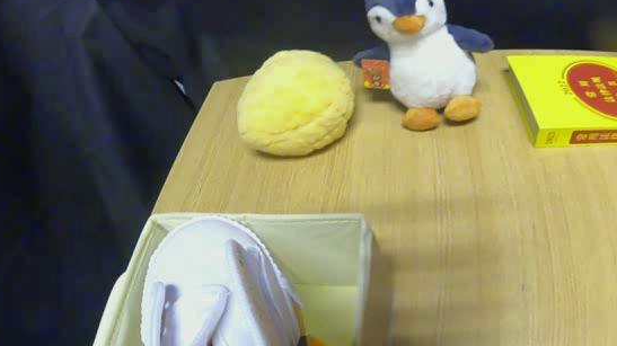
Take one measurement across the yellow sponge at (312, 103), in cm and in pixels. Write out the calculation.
Physical size ≈ 15.0 cm
Edges: (238, 103), (354, 103)
Apparent size = 354 - 238 = 116 px
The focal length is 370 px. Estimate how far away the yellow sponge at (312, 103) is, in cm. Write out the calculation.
Depth = focal length * physical size / apparent size = 370 * 15.0 / 116 = 47.8 cm
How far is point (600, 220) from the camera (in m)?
0.308
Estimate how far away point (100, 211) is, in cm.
89.9
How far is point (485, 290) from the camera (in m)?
0.324
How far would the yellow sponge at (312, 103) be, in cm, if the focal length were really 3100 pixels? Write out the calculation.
Depth = focal length * physical size / apparent size = 3100 * 15.0 / 116 = 400.9 cm
